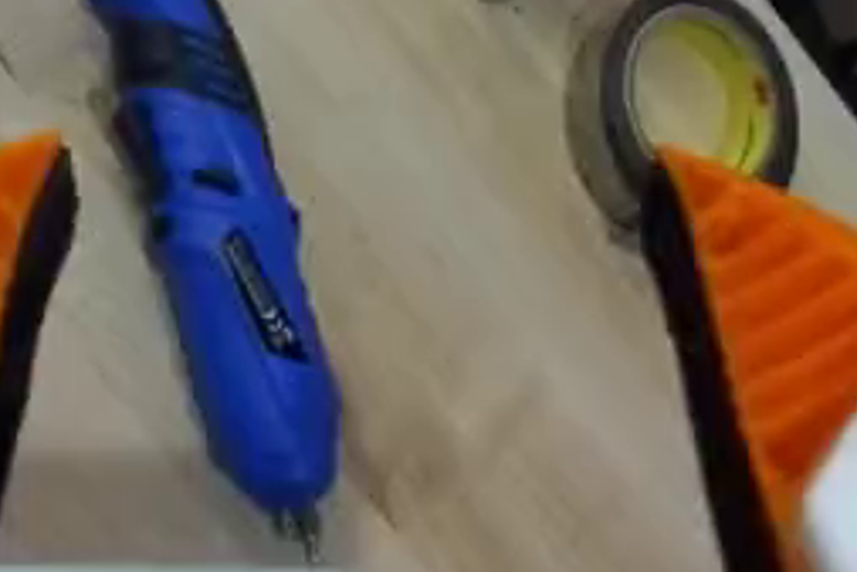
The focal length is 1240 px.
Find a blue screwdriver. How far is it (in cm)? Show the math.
Position in the image: (191, 130)
Edges: (161, 271), (294, 231)
Apparent size = √((294 − 161)² + (271 − 231)²) = 139 px
Physical size ≈ 4.8 cm
Distance from the camera = focal length × physical size / apparent size = 1240 × 4.8 / 139 = 42.8 cm
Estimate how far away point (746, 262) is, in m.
0.154
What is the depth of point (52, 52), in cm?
45.3
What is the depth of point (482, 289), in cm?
50.5
